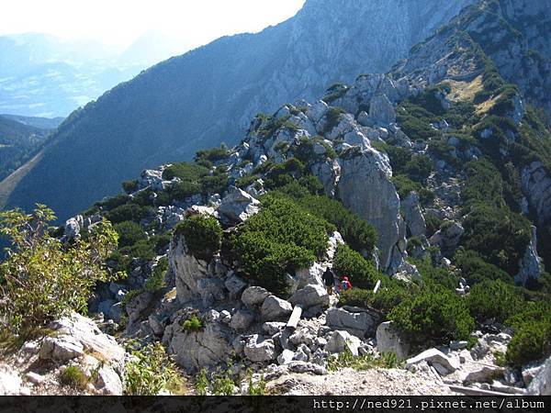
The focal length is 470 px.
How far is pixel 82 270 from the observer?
44.5 ft

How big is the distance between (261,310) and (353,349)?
468 cm

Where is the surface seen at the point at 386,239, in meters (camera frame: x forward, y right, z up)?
(39.25, 9.19, -2.78)

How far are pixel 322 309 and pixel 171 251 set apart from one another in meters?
8.81

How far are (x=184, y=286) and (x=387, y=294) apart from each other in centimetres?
919

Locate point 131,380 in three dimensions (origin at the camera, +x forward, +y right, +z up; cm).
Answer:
(986, -300, -363)

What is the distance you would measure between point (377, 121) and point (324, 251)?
52.0m

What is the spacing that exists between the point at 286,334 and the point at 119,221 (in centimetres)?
4288

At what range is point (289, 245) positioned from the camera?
71.4ft

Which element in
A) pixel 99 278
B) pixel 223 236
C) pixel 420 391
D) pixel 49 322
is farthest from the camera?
pixel 223 236

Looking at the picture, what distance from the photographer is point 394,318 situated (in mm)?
15766

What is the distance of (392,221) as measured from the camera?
1598 inches

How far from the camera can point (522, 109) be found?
78562 mm

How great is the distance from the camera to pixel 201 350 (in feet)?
57.8

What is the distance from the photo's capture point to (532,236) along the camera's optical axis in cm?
5134

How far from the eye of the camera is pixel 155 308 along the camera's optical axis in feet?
77.7

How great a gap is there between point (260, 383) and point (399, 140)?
6052cm

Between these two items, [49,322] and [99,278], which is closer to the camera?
[49,322]

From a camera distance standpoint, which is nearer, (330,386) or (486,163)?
(330,386)

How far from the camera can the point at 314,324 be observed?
57.4 ft

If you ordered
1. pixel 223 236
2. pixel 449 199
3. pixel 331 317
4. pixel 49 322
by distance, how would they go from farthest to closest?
pixel 449 199 → pixel 223 236 → pixel 331 317 → pixel 49 322

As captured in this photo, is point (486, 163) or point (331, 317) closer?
point (331, 317)

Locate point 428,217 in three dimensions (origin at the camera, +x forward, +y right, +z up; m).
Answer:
(52.50, 16.99, -1.28)
